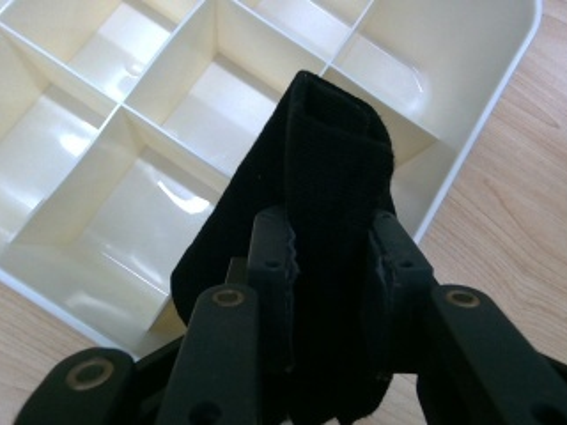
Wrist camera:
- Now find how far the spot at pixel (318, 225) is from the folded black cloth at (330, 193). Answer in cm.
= 0.8
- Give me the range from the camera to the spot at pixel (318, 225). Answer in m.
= 0.091
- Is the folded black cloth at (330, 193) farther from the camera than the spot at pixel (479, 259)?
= No.
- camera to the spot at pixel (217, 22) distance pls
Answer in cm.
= 17.9
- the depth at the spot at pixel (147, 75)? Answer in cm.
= 15.4
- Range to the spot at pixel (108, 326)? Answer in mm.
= 119
